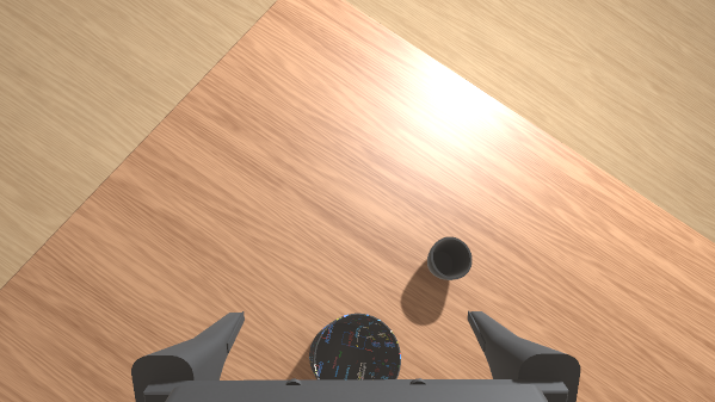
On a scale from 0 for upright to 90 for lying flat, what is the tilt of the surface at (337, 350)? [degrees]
90 deg
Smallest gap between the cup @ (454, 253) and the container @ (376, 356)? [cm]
9.8 cm
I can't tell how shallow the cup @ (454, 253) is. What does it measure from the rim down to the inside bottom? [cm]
3.6 cm
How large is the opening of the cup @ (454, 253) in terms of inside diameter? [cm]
4.4 cm
